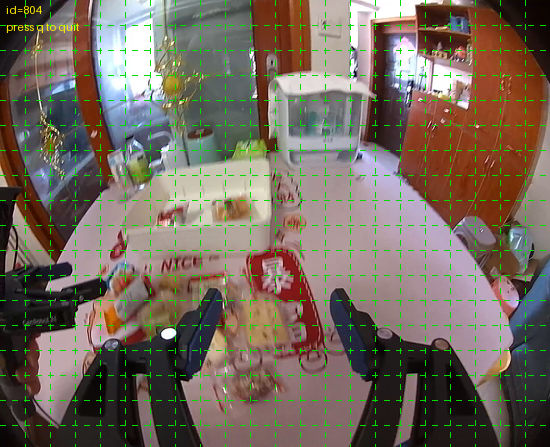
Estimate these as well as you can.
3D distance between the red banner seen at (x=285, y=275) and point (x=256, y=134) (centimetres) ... 58.9
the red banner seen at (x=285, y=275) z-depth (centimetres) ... 35.9
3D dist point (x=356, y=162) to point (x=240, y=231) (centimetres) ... 55.0
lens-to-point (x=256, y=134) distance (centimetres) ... 72.7
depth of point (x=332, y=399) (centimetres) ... 20.8
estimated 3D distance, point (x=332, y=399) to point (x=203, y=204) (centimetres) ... 50.1
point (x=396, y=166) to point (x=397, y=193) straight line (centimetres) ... 226.5
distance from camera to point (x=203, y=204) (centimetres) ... 51.6
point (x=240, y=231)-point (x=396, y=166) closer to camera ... point (x=240, y=231)
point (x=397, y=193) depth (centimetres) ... 53.4
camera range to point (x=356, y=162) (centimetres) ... 67.8
